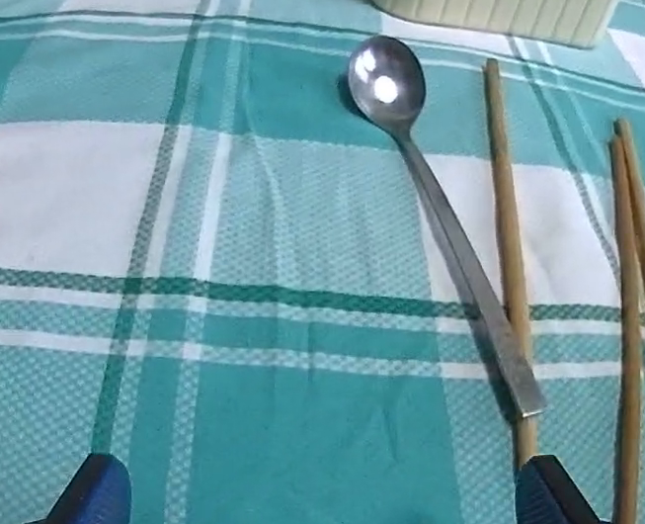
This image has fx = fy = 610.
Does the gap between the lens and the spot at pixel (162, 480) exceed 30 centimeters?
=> no
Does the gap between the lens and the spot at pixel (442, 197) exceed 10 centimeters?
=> yes
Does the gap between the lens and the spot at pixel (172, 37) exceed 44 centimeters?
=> no
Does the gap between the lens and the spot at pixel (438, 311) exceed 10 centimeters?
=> yes
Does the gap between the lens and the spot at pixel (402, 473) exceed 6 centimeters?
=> yes
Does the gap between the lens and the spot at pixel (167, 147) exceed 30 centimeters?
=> no
